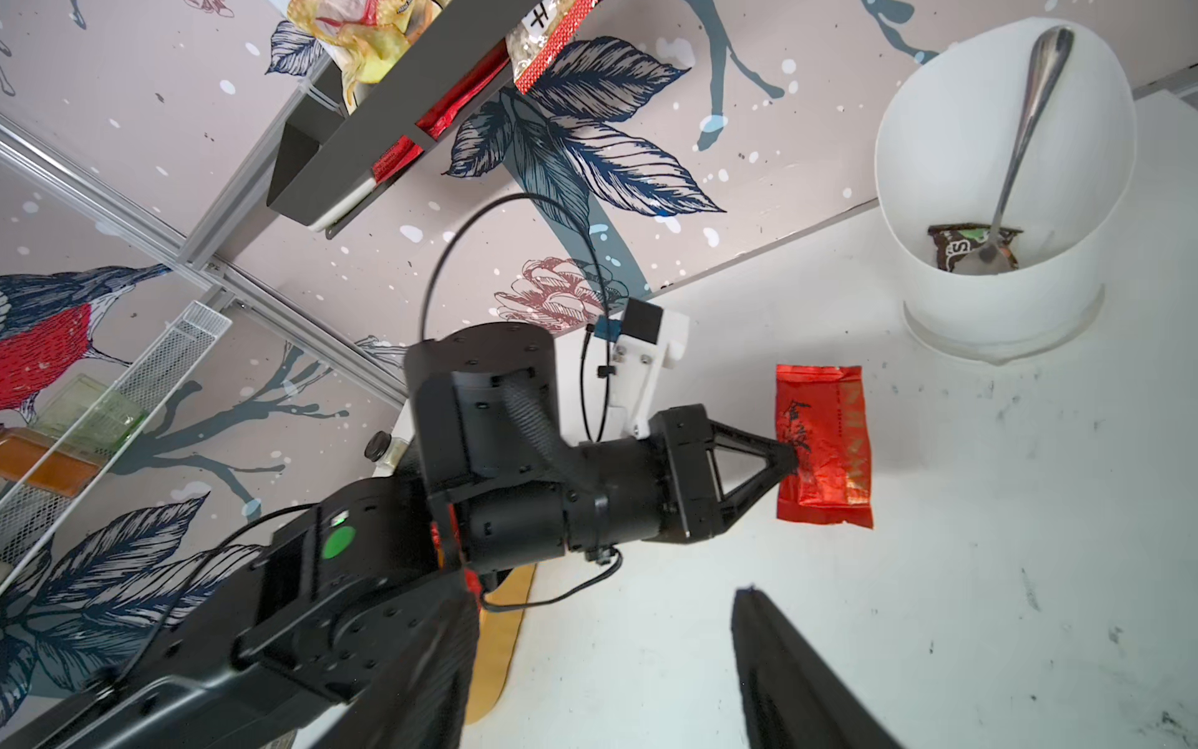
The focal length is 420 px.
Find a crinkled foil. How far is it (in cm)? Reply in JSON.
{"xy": [824, 446], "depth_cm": 27.0}
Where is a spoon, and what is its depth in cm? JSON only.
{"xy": [1024, 130], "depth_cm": 27.2}
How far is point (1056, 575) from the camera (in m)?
0.248
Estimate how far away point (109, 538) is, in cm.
57.0
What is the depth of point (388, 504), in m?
0.197
